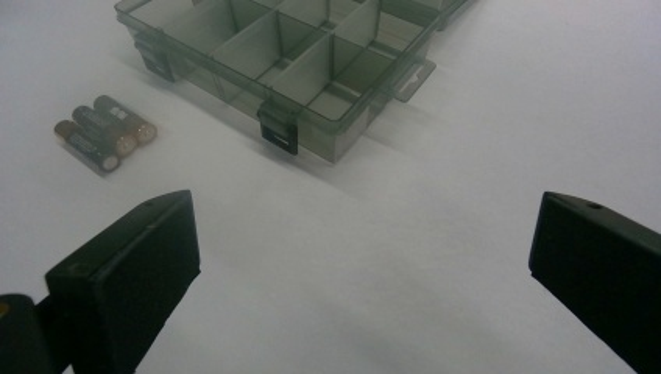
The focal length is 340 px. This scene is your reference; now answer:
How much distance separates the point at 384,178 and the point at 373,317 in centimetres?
8.3

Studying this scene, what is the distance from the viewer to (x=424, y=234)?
19.1cm

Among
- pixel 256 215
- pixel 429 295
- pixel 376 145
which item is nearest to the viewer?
pixel 429 295

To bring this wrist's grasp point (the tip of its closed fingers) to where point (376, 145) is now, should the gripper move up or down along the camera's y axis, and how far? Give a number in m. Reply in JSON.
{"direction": "up", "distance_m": 0.034}

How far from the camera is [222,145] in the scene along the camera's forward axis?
0.23 metres

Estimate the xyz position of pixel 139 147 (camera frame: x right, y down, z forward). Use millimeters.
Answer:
(-127, -26, 225)

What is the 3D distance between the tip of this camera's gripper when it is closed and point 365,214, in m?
0.09

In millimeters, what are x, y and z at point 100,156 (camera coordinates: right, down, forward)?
(-140, -18, 205)

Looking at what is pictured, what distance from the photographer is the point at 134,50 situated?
0.913ft

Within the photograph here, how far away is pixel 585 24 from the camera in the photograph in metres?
0.29

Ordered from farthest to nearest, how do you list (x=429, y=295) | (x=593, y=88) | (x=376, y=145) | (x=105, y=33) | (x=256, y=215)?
(x=105, y=33) → (x=593, y=88) → (x=376, y=145) → (x=256, y=215) → (x=429, y=295)

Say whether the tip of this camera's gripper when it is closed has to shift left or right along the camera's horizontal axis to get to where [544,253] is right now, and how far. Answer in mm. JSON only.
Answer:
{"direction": "right", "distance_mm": 47}

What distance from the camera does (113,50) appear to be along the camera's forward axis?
10.95 inches

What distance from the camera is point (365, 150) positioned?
0.22 m

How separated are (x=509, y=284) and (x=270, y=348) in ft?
0.41

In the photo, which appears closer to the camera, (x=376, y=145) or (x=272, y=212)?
(x=272, y=212)

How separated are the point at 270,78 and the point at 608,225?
23.1cm

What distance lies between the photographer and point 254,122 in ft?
0.77

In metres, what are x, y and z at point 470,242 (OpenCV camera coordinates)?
(0.078, 0.031, 0.188)

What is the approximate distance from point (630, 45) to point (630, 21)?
3.6 cm

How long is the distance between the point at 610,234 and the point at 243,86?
0.19 meters

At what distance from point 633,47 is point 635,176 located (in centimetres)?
13.6

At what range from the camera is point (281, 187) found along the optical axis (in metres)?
0.21

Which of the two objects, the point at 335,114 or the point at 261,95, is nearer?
the point at 261,95

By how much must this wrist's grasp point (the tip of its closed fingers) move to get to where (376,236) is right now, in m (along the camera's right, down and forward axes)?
(0.017, 0.021, 0.079)

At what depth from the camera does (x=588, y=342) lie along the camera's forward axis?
162mm

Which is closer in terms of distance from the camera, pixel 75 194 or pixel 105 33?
pixel 75 194
